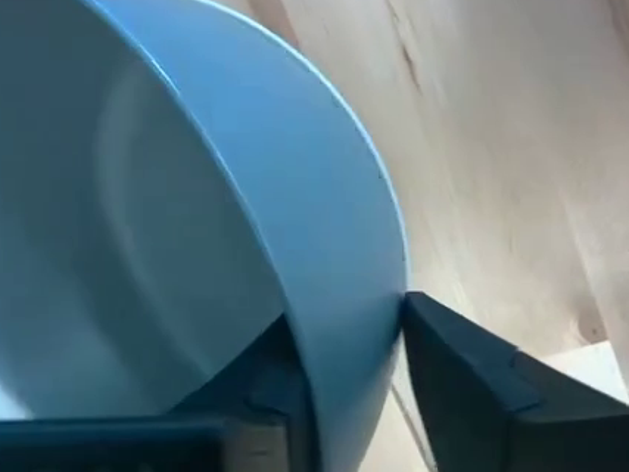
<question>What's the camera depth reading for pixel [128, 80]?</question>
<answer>13.5 cm</answer>
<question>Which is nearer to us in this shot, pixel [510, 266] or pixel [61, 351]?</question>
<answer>pixel [61, 351]</answer>
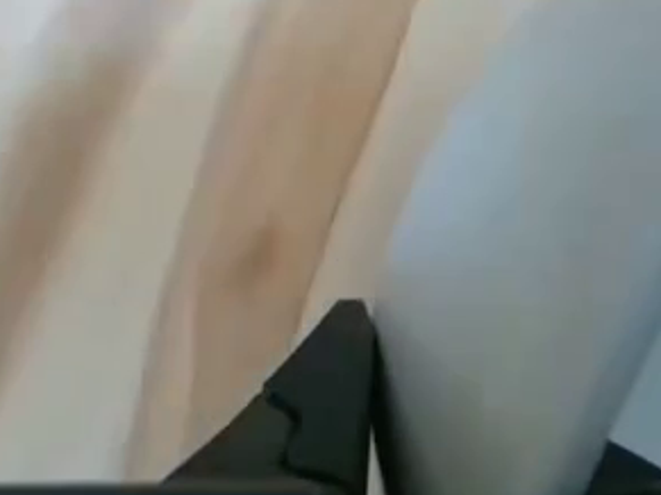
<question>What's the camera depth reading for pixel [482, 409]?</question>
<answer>6.8 cm</answer>
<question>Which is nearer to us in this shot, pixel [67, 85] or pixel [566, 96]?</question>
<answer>pixel [566, 96]</answer>
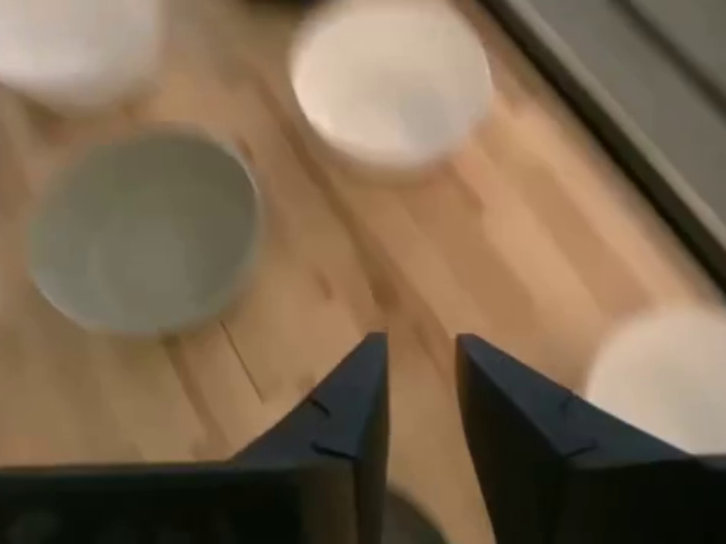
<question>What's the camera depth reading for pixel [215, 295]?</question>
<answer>37.0 cm</answer>
